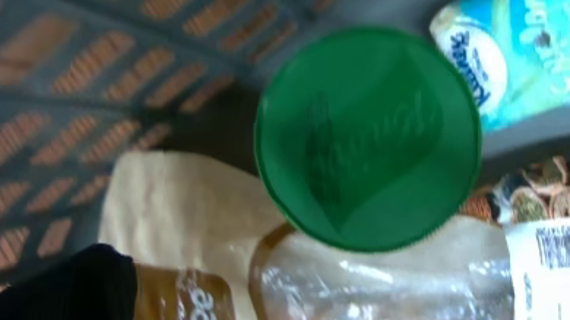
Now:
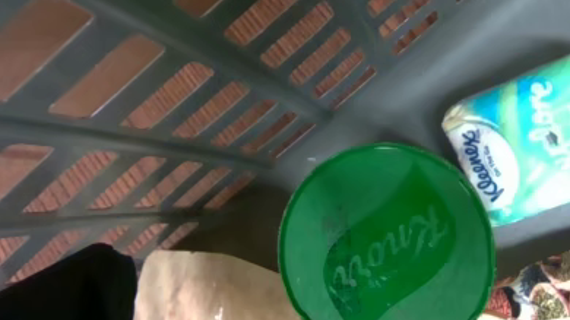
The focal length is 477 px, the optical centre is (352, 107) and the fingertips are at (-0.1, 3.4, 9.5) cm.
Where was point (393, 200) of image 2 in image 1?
[378, 88]
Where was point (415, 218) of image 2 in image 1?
[401, 106]
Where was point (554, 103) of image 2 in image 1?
[549, 1]
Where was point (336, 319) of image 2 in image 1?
[314, 207]
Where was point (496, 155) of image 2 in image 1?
[484, 58]
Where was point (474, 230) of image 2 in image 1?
[461, 117]
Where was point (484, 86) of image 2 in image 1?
out of view
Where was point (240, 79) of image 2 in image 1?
out of view
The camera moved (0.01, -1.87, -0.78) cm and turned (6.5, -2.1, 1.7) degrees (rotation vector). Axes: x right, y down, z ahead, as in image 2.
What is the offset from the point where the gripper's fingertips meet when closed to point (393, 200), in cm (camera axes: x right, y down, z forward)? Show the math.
Match in image 1: (378, 88)
Lens distortion: small
With the camera's turn undone = (378, 88) rotated by (-6.5, 2.1, -1.7) degrees = (396, 141)
Parallax in y = 141 − 200 = -59 px
Pixels from centre = 141 − 107 = 34 px
Depth = (focal length × move down − pixels from centre × move ahead) / parallax = (477 × (-1.87) − 34 × (-0.78)) / (-59) = (-891.99 − (-26.52)) / (-59) = -865.47 / (-59) = 14.7 cm
Right of the camera = (x − centre x) × depth / focal length = (393 − 352) × 14.7 / 477 = 1.3 cm
Down from the camera = (y − centre y) × depth / focal length = (200 − 107) × 14.7 / 477 = 2.9 cm
From the fingertips = (right, down, depth) − fingertips = (1.3, 2.9, 14.7) − (-0.1, 3.4, 9.5) = (1.4, -0.5, 5.2) cm
Is that point where the fingertips would close? no
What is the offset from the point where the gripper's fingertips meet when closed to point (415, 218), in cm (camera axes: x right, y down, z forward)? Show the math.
Match in image 1: (401, 106)
Lens distortion: small
With the camera's turn undone = (401, 106) rotated by (-6.5, 2.1, -1.7) degrees = (420, 159)
Parallax in y = 159 − 218 = -59 px
Pixels from centre = 159 − 107 = 52 px
Depth = (focal length × move down − pixels from centre × move ahead) / parallax = (477 × (-1.87) − 52 × (-0.78)) / (-59) = (-891.99 − (-40.56)) / (-59) = -851.43 / (-59) = 14.4 cm
Right of the camera = (x − centre x) × depth / focal length = (415 − 352) × 14.4 / 477 = 1.9 cm
Down from the camera = (y − centre y) × depth / focal length = (218 − 107) × 14.4 / 477 = 3.4 cm
From the fingertips = (right, down, depth) − fingertips = (1.9, 3.4, 14.4) − (-0.1, 3.4, 9.5) = (2.0, 0.0, 4.9) cm
Is that point where the fingertips would close? no
